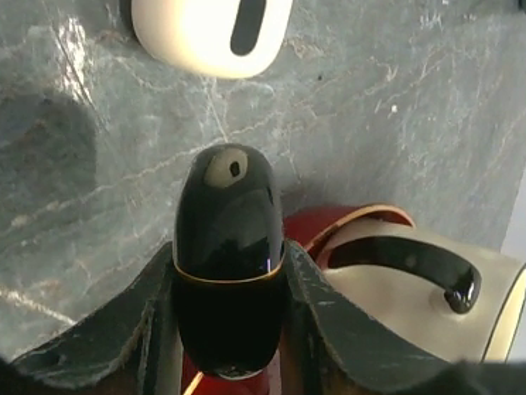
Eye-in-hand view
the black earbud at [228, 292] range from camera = 114 millimetres
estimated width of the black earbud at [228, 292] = 23 millimetres
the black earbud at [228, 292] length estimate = 53 millimetres
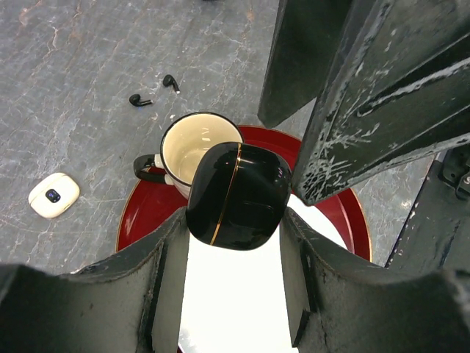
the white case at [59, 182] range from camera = 347 millimetres
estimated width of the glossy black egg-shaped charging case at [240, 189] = 44 millimetres
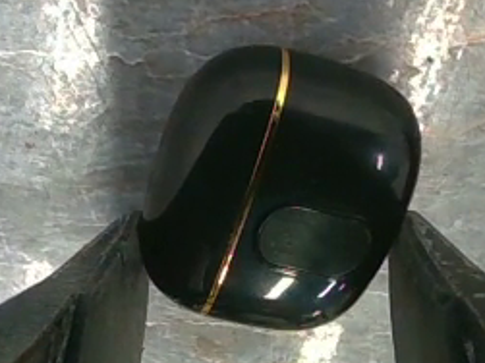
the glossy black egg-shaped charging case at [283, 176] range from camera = 124 millimetres
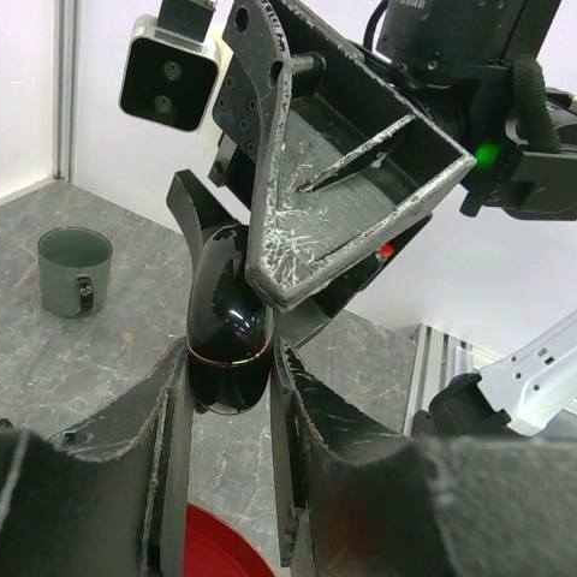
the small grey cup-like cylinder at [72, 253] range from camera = 612 millimetres
